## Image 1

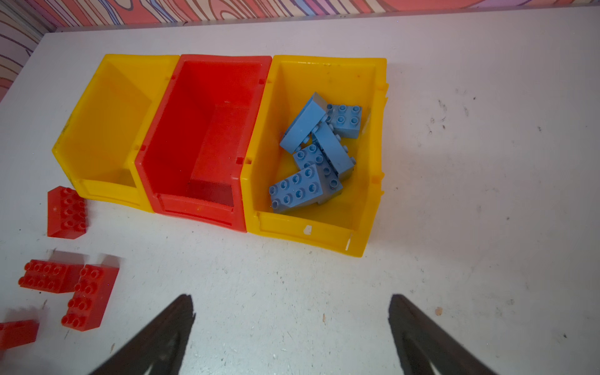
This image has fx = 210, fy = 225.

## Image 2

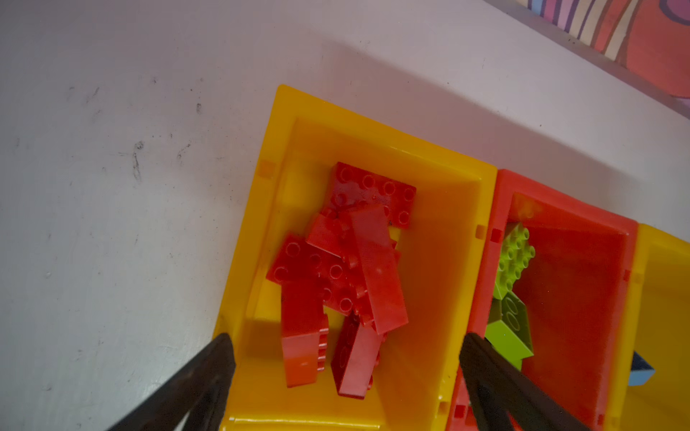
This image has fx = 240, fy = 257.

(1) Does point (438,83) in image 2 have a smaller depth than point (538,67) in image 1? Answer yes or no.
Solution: Yes.
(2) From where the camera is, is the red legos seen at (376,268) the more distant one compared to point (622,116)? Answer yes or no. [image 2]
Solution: No.
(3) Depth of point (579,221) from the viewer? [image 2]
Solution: 16.0 centimetres.
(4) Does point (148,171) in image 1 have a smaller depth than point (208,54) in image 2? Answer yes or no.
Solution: No.
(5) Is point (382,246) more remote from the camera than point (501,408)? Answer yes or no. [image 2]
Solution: Yes.
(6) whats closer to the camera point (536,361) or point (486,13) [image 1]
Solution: Point (536,361).
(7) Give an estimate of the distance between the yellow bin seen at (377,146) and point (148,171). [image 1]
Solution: 23.4 centimetres.
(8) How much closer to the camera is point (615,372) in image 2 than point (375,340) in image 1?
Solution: 4.7 centimetres.
